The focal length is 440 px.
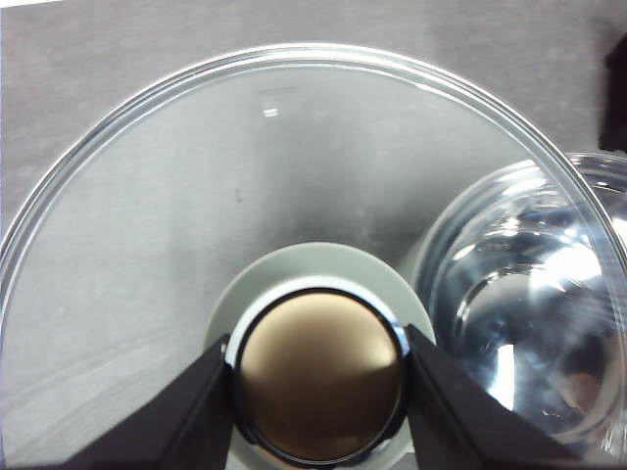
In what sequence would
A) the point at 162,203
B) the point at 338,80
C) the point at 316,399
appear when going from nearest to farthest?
the point at 316,399, the point at 162,203, the point at 338,80

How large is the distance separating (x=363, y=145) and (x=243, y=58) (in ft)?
1.01

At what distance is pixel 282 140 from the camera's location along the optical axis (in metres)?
0.47

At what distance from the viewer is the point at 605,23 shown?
1.677ft

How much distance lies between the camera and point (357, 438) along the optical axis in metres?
0.09

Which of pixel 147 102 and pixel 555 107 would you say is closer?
pixel 147 102

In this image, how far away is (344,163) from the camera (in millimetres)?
459

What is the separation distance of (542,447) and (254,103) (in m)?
0.47

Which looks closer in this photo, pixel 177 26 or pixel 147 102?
pixel 147 102

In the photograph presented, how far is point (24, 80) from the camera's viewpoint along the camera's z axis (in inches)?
19.75

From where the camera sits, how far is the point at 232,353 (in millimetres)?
99

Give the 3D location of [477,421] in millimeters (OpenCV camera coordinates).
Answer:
(24, 30, 72)

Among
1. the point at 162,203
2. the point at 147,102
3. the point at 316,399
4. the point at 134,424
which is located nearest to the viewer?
the point at 134,424

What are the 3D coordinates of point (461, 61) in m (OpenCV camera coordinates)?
(0.151, -0.192, 0.497)

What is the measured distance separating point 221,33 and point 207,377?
515 millimetres

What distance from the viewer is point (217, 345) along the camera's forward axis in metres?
0.10

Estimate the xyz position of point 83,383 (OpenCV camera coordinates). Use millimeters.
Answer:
(-209, 129, 387)

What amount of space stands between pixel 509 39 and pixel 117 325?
50.9 centimetres

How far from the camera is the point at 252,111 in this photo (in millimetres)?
482

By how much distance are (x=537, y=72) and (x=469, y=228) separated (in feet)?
0.90

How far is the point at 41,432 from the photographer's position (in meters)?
0.37

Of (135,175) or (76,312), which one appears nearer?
(76,312)

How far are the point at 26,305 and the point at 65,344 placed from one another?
0.182ft
